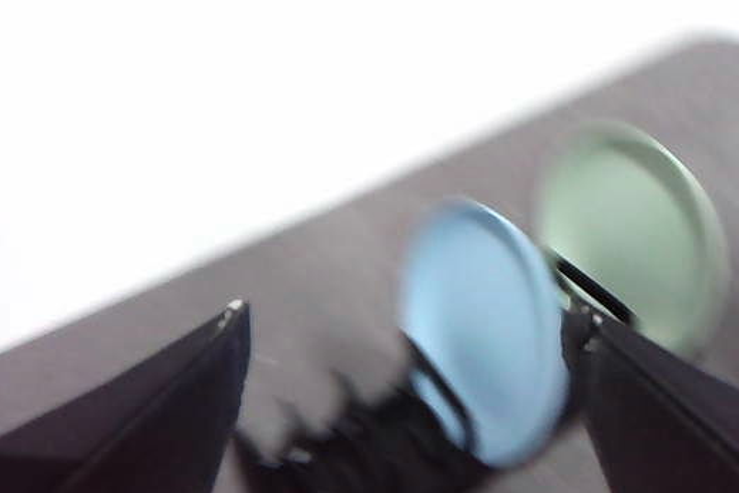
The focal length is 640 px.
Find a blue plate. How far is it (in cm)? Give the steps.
Pixel: (480, 309)
Endpoints: (429, 217), (551, 431)
Size in pixels = sqrt((551 - 429)**2 + (431 - 217)**2) = 246 px
Physical size ~ 20.2 cm
Depth = focal length * physical size / size in pixels = 640 * 20.2 / 246 = 52.6 cm
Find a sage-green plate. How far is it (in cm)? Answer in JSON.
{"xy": [622, 210], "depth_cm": 58.8}
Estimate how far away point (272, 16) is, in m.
0.79
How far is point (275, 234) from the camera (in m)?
0.88
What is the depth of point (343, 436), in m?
0.56
